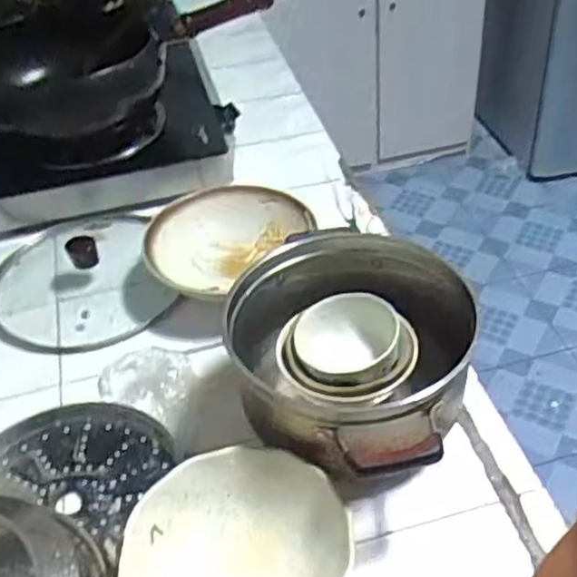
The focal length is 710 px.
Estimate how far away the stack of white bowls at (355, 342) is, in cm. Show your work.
Edges: (275, 348), (418, 348)
True size ≈ 14.8 cm
Size in the image = 418 - 275 = 143 px
Distance = focal length · true size / size in the image = 710 · 14.8 / 143 = 73.5 cm
